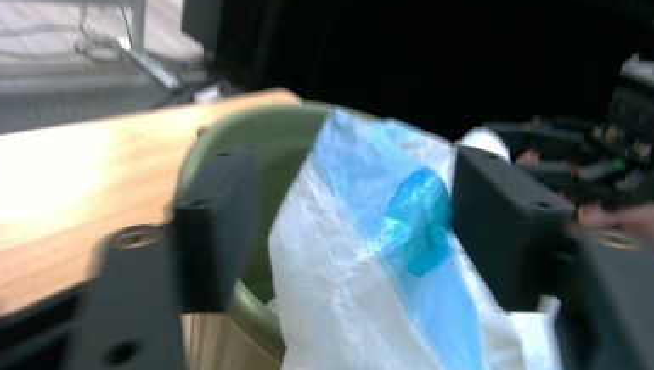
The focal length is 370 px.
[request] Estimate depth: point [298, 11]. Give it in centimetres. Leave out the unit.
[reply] 157.2
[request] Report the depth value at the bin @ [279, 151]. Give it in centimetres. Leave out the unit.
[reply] 27.5
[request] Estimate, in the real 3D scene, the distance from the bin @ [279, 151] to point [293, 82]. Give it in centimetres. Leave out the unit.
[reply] 159.9
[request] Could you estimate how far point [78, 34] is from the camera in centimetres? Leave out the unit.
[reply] 193.4
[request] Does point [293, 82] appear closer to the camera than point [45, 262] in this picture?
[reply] no
